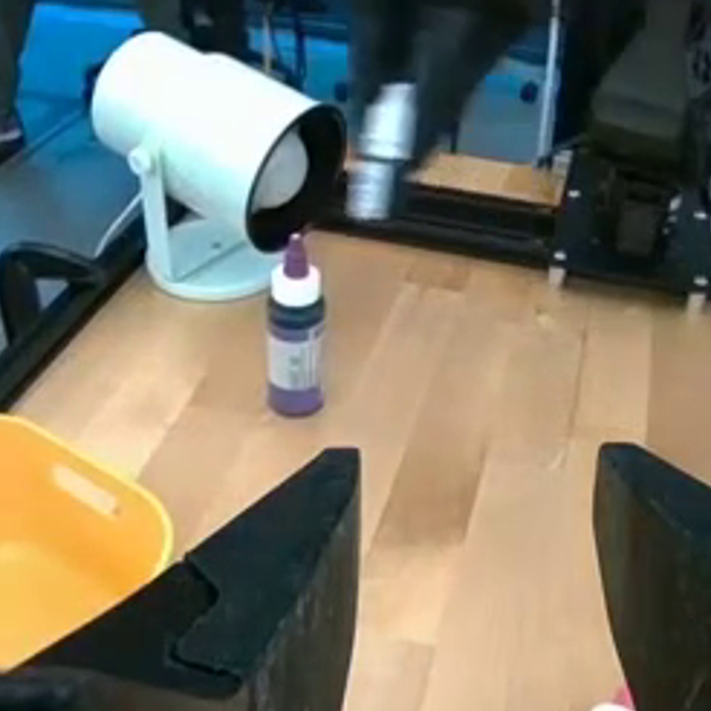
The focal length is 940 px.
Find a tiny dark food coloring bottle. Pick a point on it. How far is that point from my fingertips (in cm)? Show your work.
Where the fingertips would meet: at (487, 491), depth ≈ 11.0 cm
Tiny dark food coloring bottle: at (293, 328), depth ≈ 55.7 cm
Forward = object depth - fingertip depth = 55.7 - 11.0 = 44.7 cm
Right of the fingertips ≈ -7.4 cm
Down from the fingertips ≈ -1.9 cm
Total distance = √(forward² + right² + down²) = √(44.7² + (-7.4)² + (-1.9)²) = 45.3 cm
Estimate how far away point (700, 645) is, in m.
0.078
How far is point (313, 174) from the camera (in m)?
0.670
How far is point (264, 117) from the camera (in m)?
0.614
